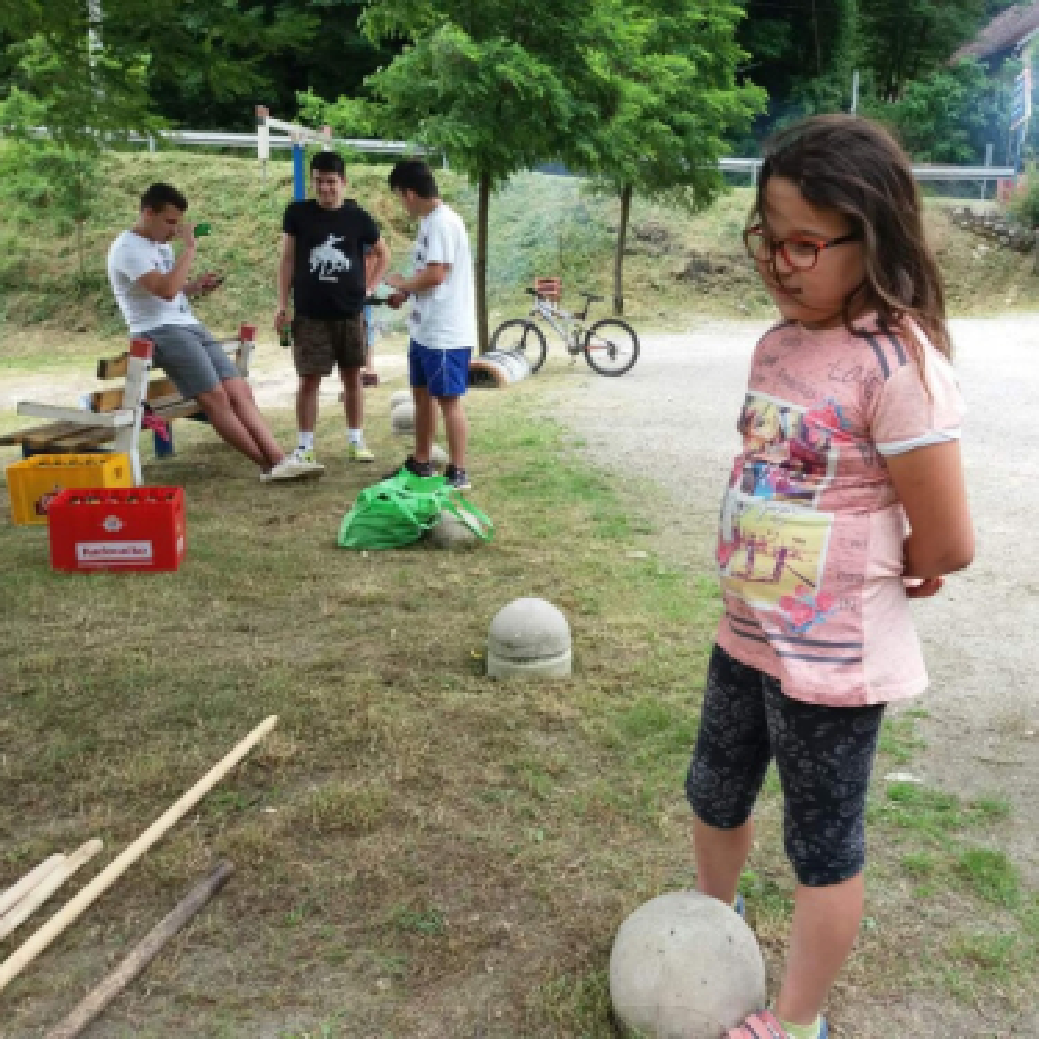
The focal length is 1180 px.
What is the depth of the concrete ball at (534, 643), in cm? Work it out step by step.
Edges: (485, 641), (572, 641)
Physical size ≈ 31.5 cm
Size in the image = 572 - 485 = 87 px
Distance = focal length × physical size / size in the image = 1180 × 31.5 / 87 = 427.2 cm
